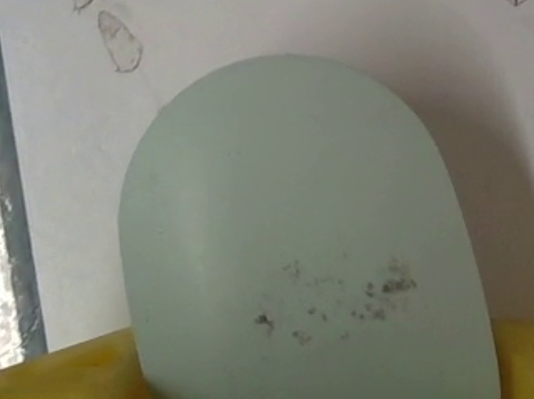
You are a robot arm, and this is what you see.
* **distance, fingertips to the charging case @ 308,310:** 2.8 centimeters.
